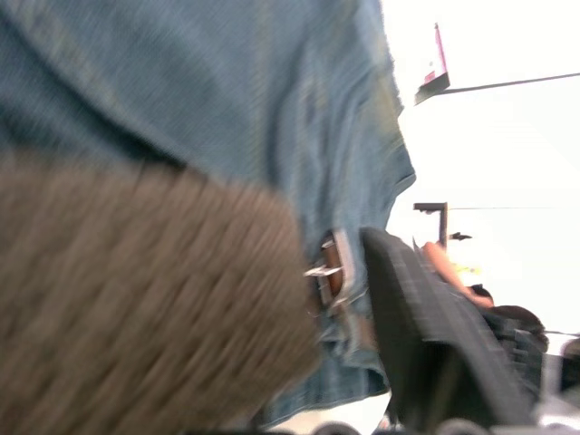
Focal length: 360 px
1. What depth would a depth sensor at the camera report for the spot at pixel 73,187? Report lengths in centimeters. Return JSON.
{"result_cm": 5.9}
2. Work out how far the spot at pixel 162,210 is from the spot at pixel 577,382. Report lengths in centimeters. Return JSON.
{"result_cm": 29.7}
3. In three-dimensional space, how far apart are the spot at pixel 382,24 and the spot at pixel 431,322? Report lengths in centimeters. Return JSON.
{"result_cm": 39.5}
4. From the camera, how far is the spot at pixel 577,382? Report lengths in centimeters. Return JSON.
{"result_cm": 23.5}
5. Tell me the distance from the camera to the spot at pixel 431,322. Report lengths in centimeters. Return JSON.
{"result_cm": 6.5}
